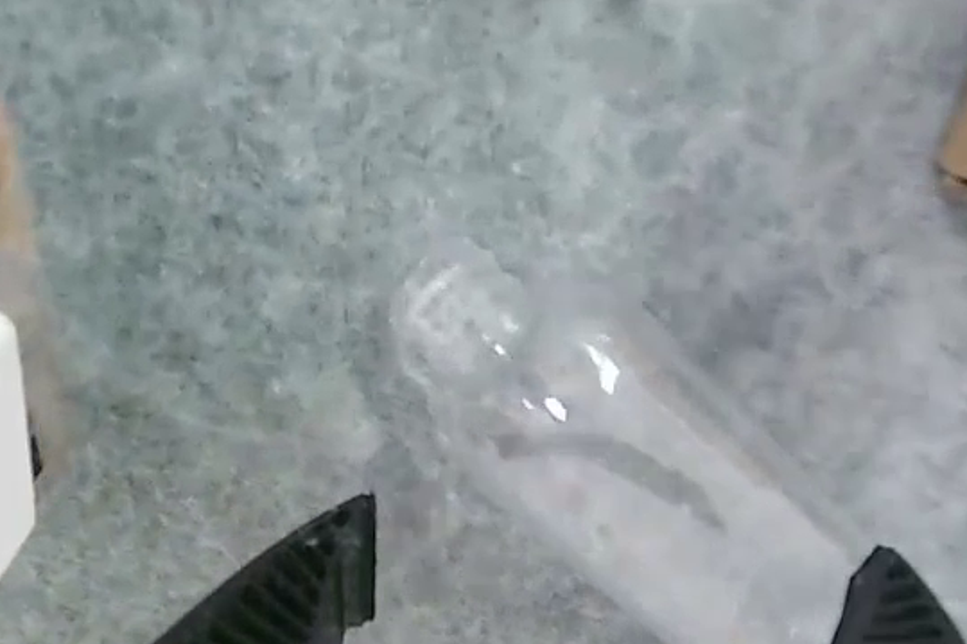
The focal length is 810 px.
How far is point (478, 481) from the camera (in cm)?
17.1
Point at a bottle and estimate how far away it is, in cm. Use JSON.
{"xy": [578, 417], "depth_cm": 16.7}
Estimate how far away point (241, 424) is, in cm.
16.1
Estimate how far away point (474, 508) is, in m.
0.173
